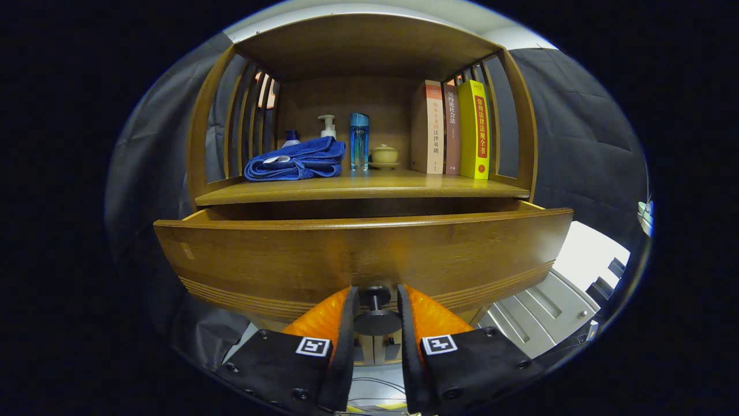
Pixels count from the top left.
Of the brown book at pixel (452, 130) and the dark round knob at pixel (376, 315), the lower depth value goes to the dark round knob.
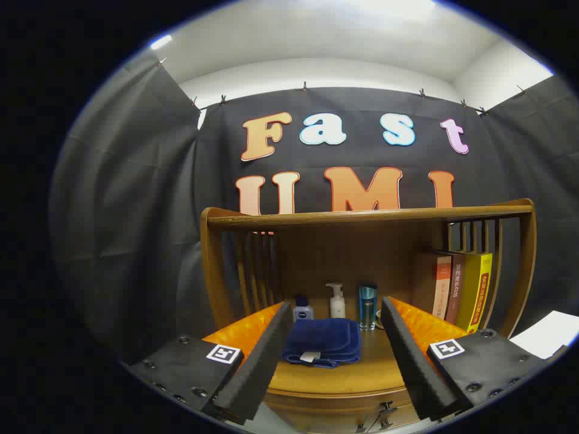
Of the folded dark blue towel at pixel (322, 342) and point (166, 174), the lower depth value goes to the folded dark blue towel at pixel (322, 342).
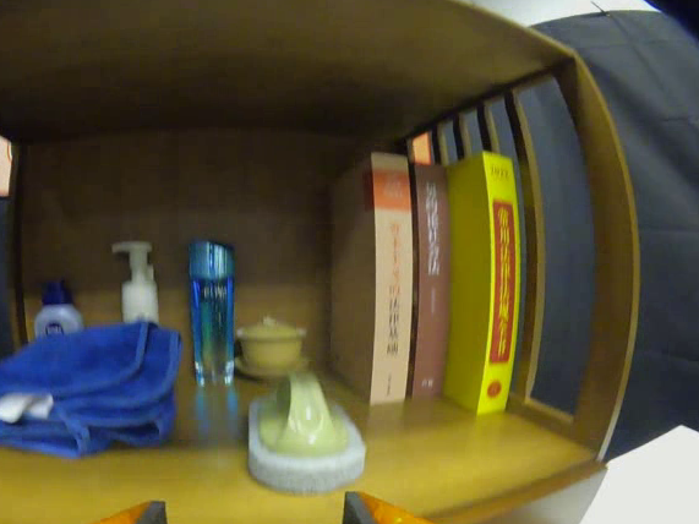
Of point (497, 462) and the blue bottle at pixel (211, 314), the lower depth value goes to point (497, 462).
